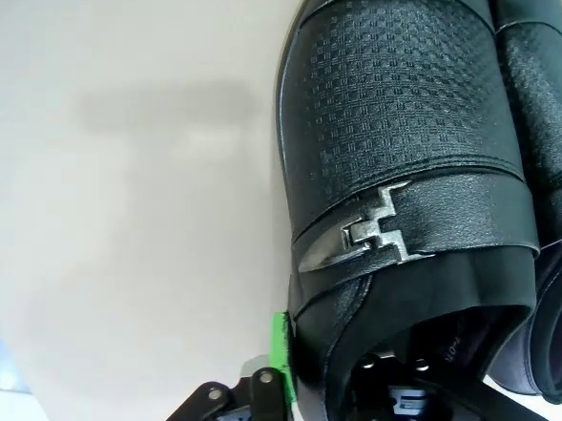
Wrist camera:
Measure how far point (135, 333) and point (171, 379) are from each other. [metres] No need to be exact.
0.04

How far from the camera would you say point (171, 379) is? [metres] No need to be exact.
0.18

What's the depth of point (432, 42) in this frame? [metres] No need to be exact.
0.10

